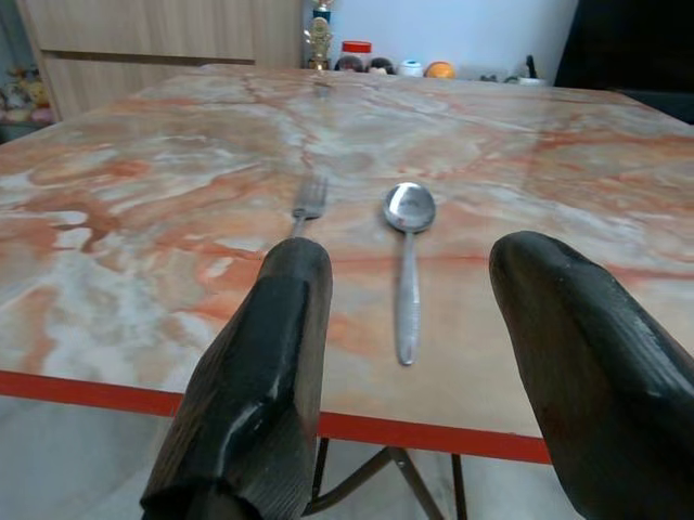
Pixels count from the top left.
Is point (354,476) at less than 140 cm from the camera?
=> Yes.
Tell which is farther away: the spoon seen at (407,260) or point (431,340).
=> Ranking the spoon seen at (407,260) and point (431,340) by depth, the farther comes out as the spoon seen at (407,260).
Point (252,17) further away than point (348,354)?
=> Yes.
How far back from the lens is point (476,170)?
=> Relative to the camera, point (476,170) sits at a depth of 45.5 cm.
